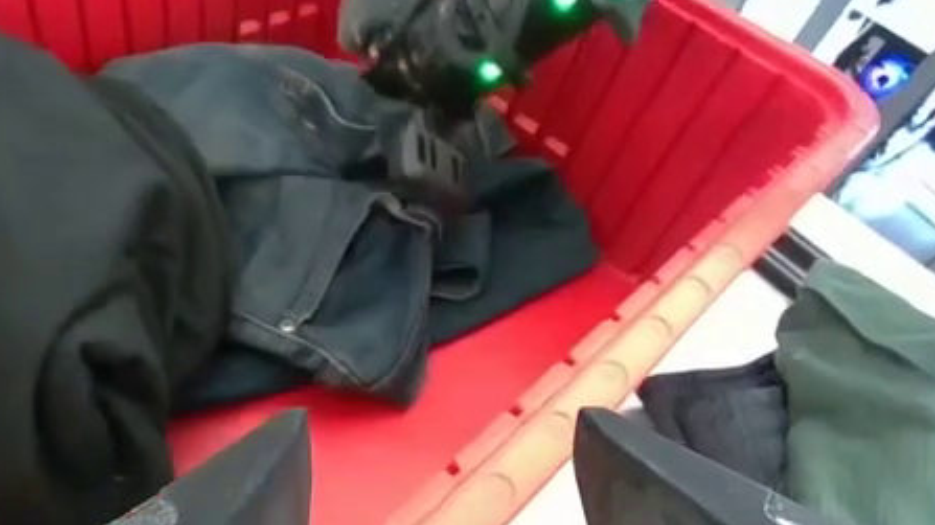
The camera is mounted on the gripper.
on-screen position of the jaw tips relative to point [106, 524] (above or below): above
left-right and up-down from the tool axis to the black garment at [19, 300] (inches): 6.2 left; 1.1 down
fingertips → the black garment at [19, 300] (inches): 8.9
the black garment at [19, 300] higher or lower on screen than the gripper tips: higher
